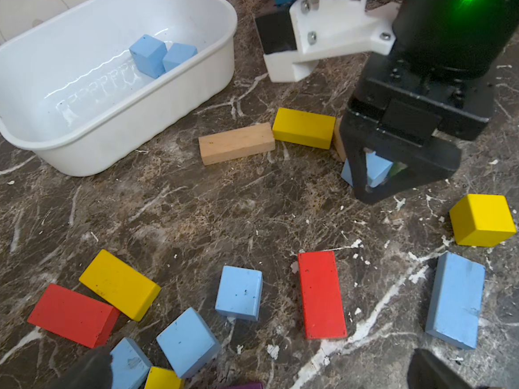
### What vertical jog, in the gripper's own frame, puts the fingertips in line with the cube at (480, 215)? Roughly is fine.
Down by 3 cm

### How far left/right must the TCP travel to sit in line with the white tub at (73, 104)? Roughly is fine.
Left by 22 cm

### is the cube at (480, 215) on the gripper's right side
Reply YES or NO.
YES

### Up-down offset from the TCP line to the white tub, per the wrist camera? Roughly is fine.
Up by 2 cm

